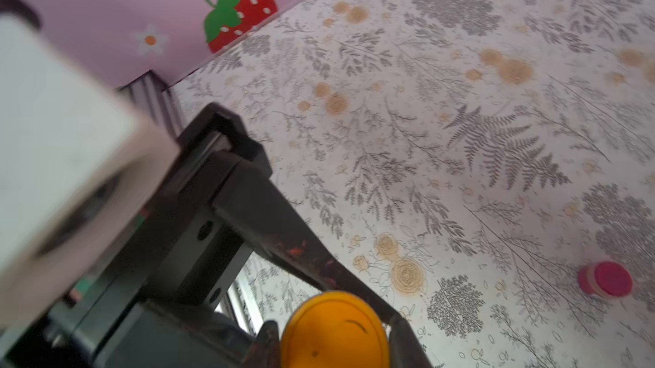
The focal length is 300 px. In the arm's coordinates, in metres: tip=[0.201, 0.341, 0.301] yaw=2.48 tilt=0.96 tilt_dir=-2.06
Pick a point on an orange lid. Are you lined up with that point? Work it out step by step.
Orange lid: at (335, 362)
Spot straight below the gripper: (334, 339)
Gap right in the picture ≈ 0.003 m
Gap up in the picture ≈ -0.005 m
Picture right, in the arm's axes = (cos(yaw), sin(yaw)) = (cos(2.48), sin(2.48)) = (-0.789, 0.614)
Picture up, in the arm's axes = (-sin(yaw), cos(yaw)) = (-0.614, -0.789)
Move = gap right · picture right + gap up · picture up = 0.003 · (-0.789, 0.614) + (-0.005) · (-0.614, -0.789) = (0.001, 0.006) m
Target = tip + move = (0.201, 0.341) + (0.001, 0.006) = (0.202, 0.347) m
Distance to move = √(0.001² + 0.006²) = 0.006 m
Lined up (within 0.02 m)? 0.006 < 0.02, so yes
